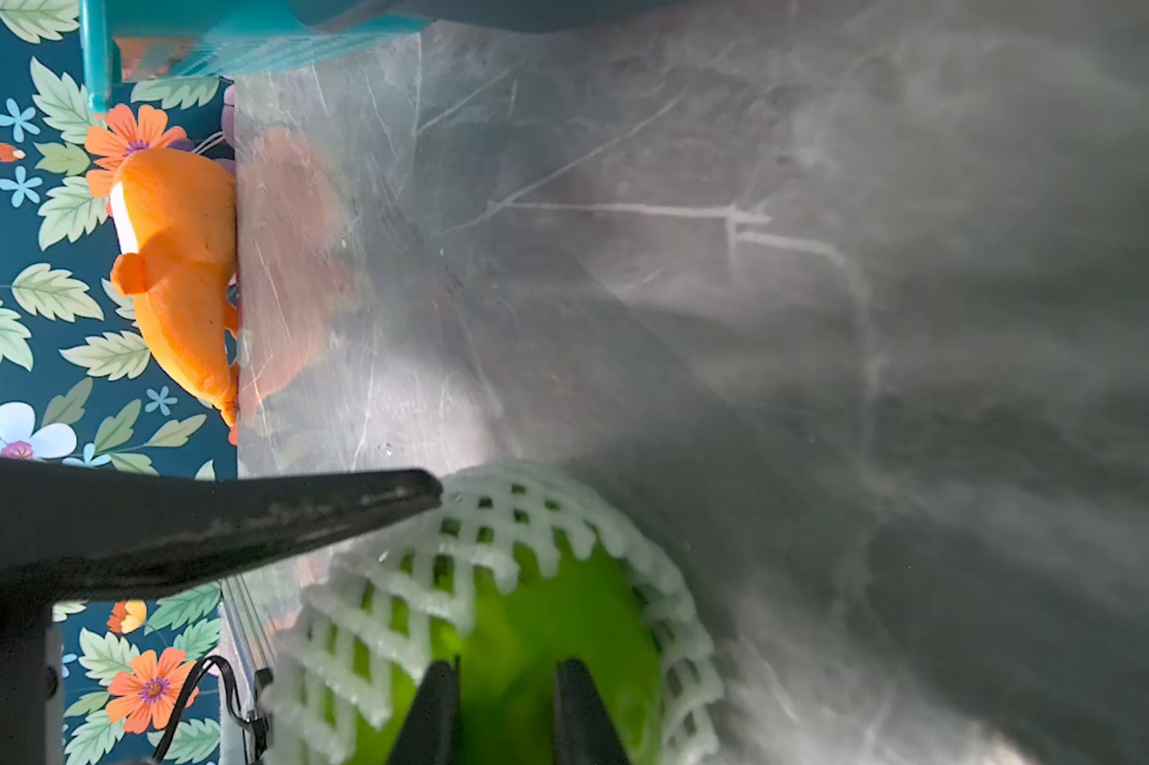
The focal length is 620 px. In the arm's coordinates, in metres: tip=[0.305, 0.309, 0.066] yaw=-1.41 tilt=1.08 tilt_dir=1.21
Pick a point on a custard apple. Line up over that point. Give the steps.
Custard apple: pixel (534, 634)
Spot straight below the gripper: (494, 694)
Gap right in the picture ≈ 0.000 m
Gap up in the picture ≈ 0.007 m
Picture right, in the arm's axes = (cos(yaw), sin(yaw)) = (cos(-1.41), sin(-1.41)) = (0.160, -0.987)
Picture up, in the arm's axes = (-sin(yaw), cos(yaw)) = (0.987, 0.160)
Move = gap right · picture right + gap up · picture up = 0.000 · (0.160, -0.987) + 0.007 · (0.987, 0.160) = (0.007, 0.001) m
Target = tip + move = (0.305, 0.309) + (0.007, 0.001) = (0.312, 0.310) m
Length of the move = √(0.007² + 0.001²) = 0.007 m
Lined up before moving (within 0.02 m)? 0.007 < 0.02, so yes
